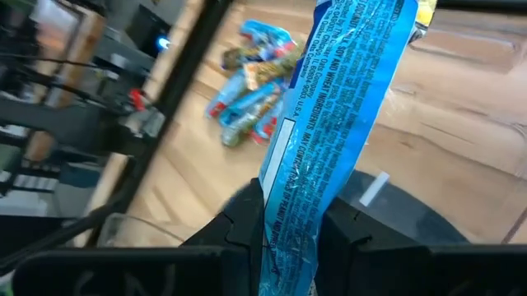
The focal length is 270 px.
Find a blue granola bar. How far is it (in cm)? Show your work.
Position in the image: (334, 123)
Endpoints: (277, 127), (359, 155)
Size in the image = sqrt((359 - 277)^2 + (155 - 127)^2) = 87 px
Actual size ≈ 2.5 cm
Depth = focal length * actual size / size in the image = 270 * 2.5 / 87 = 7.8 cm
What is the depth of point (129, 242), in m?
0.534
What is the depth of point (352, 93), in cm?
7.4
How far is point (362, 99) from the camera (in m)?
0.074
